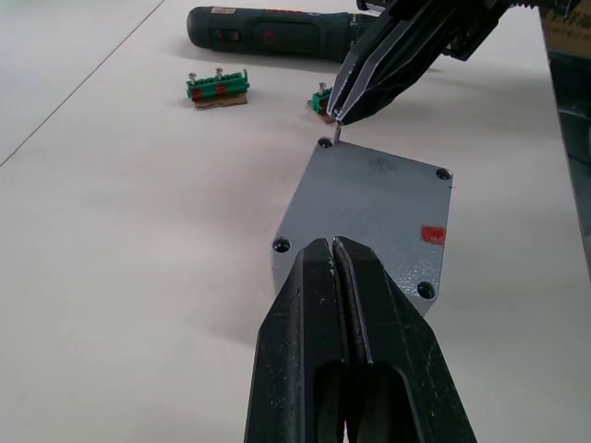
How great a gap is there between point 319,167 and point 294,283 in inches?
4.41

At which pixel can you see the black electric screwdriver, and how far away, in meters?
[278,33], 0.302 meters

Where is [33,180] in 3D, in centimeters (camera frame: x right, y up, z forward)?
(-17.7, 2.8, 24.5)

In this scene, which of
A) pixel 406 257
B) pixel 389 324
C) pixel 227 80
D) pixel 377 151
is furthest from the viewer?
pixel 227 80

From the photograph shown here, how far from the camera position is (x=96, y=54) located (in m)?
0.329

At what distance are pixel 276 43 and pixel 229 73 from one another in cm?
4.7

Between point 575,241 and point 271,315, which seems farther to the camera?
point 575,241

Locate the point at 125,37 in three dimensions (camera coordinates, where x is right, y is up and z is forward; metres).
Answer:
(-0.162, 0.177, 0.345)

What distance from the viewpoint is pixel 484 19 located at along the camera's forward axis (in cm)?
16.0

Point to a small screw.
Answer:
[337,128]

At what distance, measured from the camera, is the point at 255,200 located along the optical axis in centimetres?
23.8

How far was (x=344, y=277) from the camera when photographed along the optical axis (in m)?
0.075

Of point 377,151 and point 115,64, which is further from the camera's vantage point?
point 115,64

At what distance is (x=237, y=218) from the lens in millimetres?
229

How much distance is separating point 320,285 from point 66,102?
1.017ft

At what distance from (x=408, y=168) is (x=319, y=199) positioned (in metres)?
0.047

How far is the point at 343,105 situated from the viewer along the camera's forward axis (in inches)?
6.65

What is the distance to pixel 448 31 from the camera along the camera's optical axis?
160mm

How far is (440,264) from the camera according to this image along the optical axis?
143 millimetres
